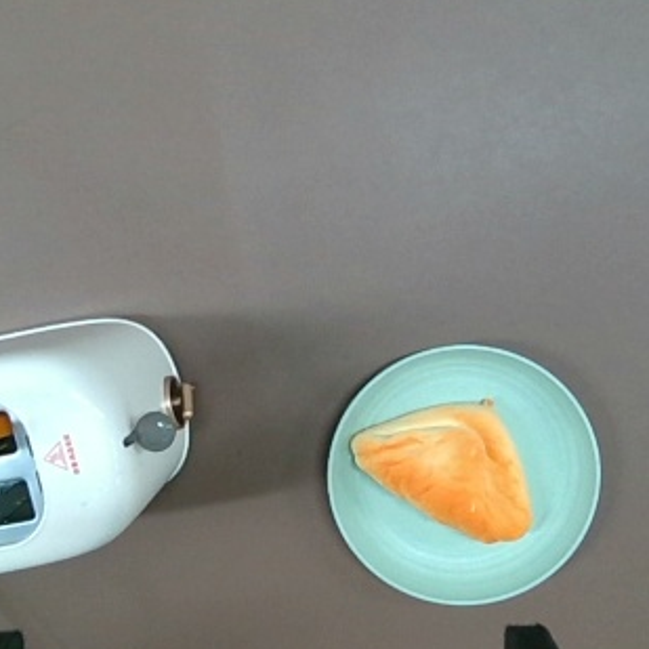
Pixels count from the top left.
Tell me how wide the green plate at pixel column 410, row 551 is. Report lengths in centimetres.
I'd put it at 20.0 cm.

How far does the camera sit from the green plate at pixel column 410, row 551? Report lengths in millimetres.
I'd estimate 624 mm.

